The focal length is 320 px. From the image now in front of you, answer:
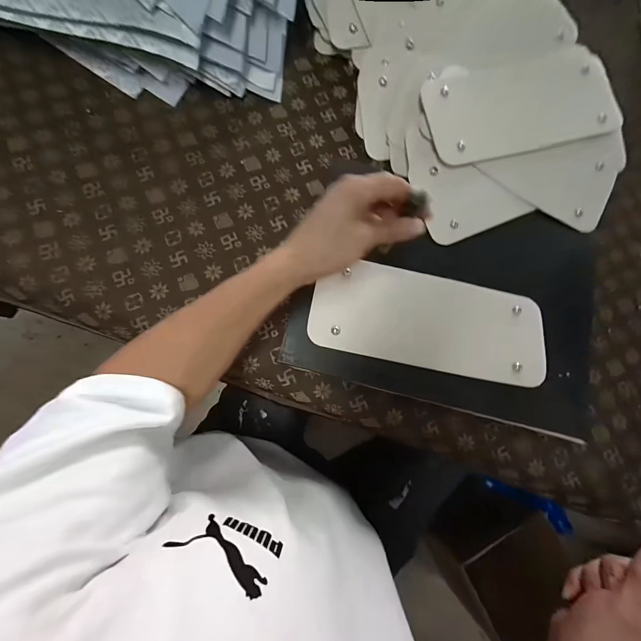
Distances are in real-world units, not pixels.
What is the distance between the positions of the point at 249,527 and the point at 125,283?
0.321 meters

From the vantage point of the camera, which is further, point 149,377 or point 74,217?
point 74,217

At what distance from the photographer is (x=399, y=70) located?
17.07 inches

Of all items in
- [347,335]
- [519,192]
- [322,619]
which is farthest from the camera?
[519,192]

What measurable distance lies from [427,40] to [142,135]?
1.358 ft

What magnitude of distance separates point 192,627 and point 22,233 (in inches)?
18.32

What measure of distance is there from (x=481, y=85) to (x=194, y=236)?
0.441m

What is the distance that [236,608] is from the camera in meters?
0.157

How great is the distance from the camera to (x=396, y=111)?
0.434 m

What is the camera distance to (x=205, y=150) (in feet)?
1.420

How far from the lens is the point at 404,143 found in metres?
0.435

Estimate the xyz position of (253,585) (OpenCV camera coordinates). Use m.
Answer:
(-0.037, 0.146, 0.174)

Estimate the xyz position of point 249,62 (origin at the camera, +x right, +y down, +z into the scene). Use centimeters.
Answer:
(-9.4, -34.3, 42.0)

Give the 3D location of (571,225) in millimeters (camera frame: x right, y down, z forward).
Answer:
(365, -137, 459)

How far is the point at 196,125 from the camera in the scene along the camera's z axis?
43.9cm

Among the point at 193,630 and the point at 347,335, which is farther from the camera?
the point at 347,335

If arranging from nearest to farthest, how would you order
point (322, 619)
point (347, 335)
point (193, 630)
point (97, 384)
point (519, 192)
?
point (193, 630), point (322, 619), point (97, 384), point (347, 335), point (519, 192)

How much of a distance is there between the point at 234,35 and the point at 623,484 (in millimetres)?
747

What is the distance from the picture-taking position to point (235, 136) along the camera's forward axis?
441 millimetres

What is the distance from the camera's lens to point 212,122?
1.453ft

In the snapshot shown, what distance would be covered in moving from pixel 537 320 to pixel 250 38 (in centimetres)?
52.2

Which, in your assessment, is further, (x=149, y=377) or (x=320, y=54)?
(x=320, y=54)

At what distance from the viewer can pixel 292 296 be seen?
0.401 meters
